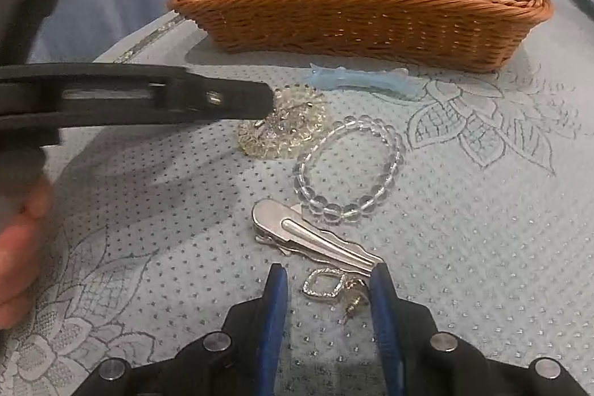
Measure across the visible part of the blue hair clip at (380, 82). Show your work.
Real span ≈ 6.9 cm
Endpoints: (311, 74), (420, 87)
Apparent span = sqrt((420 - 311)^2 + (87 - 74)^2) = 110 px
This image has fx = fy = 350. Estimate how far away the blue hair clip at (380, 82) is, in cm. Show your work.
Distance from the camera = focal length * real span / apparent span = 350 * 6.9 / 110 = 22.0 cm
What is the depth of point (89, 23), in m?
0.442
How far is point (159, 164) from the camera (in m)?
0.187
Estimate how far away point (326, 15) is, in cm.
21.3
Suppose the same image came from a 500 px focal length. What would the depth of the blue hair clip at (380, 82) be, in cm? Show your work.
Distance from the camera = focal length * real span / apparent span = 500 * 6.9 / 110 = 31.4 cm
